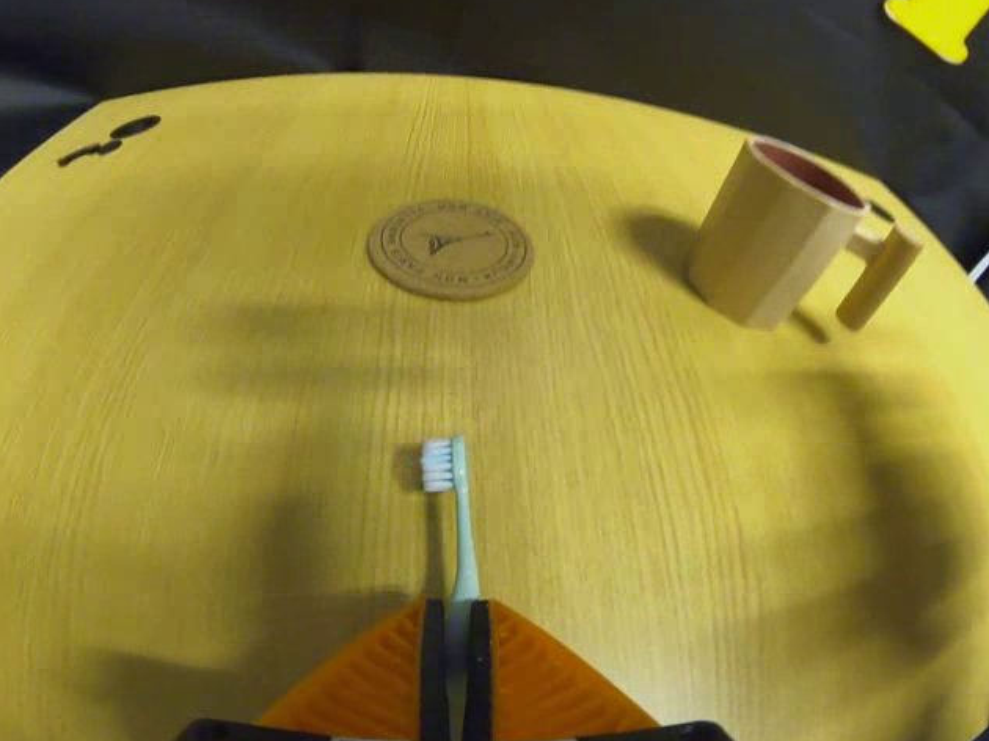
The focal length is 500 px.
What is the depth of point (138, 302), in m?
0.24
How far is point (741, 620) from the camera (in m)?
0.16
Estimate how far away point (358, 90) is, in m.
0.42
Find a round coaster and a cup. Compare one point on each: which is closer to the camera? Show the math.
Round coaster: pixel (452, 251), depth ≈ 27.6 cm
Cup: pixel (787, 212), depth ≈ 18.4 cm
Compare the depths: 18.4 < 27.6
Answer: cup
